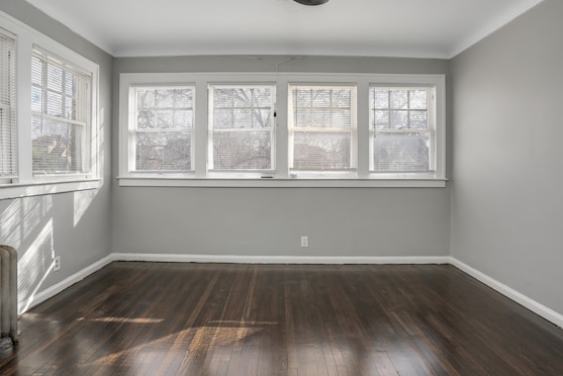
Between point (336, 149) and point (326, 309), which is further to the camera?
point (336, 149)

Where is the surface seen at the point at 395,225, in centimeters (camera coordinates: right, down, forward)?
(148, 49, 413)

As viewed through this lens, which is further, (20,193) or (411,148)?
(411,148)

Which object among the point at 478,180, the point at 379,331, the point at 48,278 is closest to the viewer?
the point at 379,331

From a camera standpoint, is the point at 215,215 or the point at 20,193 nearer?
the point at 20,193

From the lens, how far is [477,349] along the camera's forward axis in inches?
87.8

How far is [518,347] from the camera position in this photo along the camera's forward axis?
226 centimetres

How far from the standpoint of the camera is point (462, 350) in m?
2.21

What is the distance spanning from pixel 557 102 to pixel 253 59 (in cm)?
313

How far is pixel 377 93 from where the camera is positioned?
4.13 m

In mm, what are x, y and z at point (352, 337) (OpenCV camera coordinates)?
(518, 1088, 2370)

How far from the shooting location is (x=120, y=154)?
4.11 m

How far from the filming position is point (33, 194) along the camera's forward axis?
2830 mm

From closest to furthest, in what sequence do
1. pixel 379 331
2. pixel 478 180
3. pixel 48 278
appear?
1. pixel 379 331
2. pixel 48 278
3. pixel 478 180

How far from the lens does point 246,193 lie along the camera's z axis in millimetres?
4103

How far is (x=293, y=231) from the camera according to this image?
13.5 feet

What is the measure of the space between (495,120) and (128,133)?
168 inches

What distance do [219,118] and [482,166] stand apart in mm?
3151

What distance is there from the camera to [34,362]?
206 centimetres

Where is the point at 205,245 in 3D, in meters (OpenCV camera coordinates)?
(-0.98, 0.73, 4.15)

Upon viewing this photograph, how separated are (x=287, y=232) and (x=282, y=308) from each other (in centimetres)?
137

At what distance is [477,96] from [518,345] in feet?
8.41

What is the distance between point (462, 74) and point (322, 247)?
8.99 feet
